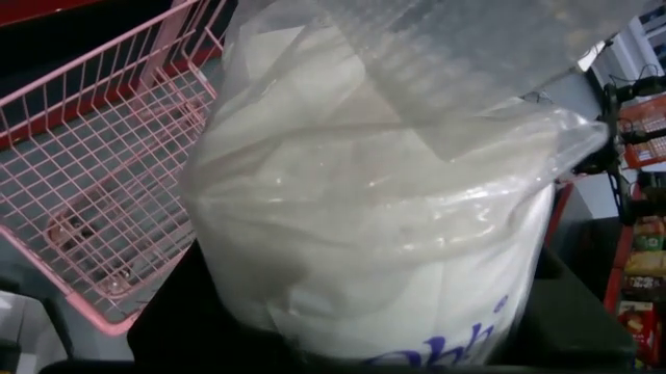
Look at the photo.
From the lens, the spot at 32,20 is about 69 centimeters away.
